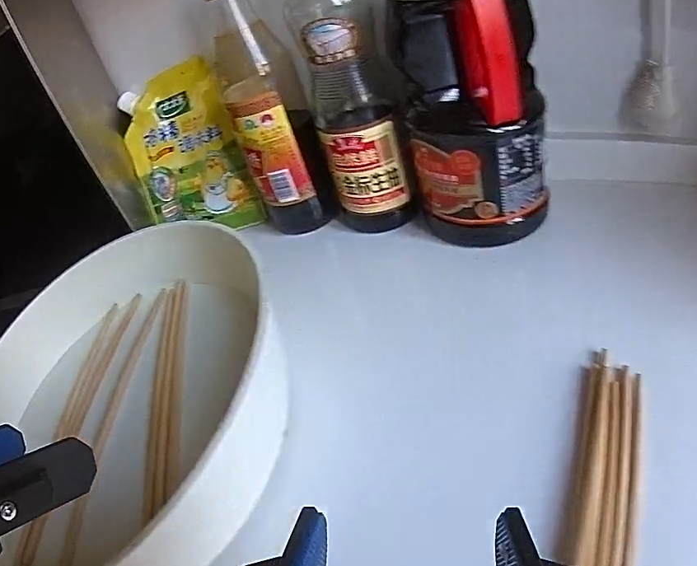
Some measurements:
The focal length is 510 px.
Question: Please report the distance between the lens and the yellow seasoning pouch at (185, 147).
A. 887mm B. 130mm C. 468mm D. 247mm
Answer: C. 468mm

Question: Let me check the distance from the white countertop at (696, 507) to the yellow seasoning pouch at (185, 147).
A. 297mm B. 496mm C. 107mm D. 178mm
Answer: B. 496mm

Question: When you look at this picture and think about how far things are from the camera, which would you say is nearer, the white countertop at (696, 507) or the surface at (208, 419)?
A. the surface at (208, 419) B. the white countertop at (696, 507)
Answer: B. the white countertop at (696, 507)

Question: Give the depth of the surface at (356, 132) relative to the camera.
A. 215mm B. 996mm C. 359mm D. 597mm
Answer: C. 359mm

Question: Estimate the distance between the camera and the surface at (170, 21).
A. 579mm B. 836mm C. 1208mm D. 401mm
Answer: D. 401mm

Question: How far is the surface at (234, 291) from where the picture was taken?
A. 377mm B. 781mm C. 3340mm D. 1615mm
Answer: A. 377mm

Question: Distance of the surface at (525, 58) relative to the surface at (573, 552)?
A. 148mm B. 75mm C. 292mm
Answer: C. 292mm

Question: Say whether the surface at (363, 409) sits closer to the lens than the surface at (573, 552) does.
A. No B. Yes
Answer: A. No

